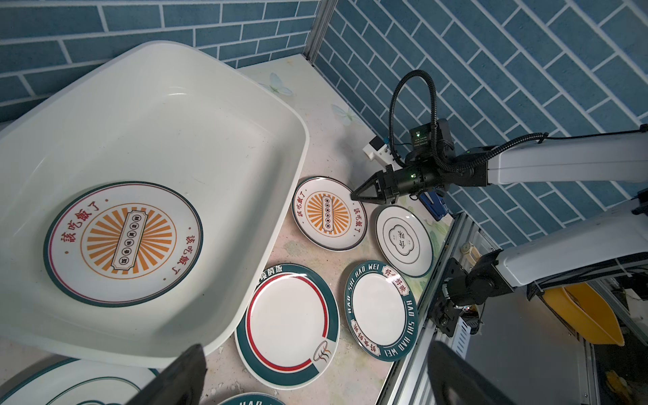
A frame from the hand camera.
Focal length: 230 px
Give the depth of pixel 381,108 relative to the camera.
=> 0.75 meters
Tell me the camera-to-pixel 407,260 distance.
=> 0.57 meters
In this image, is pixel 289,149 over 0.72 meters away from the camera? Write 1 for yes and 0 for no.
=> 0
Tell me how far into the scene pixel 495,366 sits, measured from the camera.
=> 0.54 meters
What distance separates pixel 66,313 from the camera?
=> 0.27 meters
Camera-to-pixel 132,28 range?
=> 0.39 meters
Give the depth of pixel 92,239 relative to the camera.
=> 0.31 meters
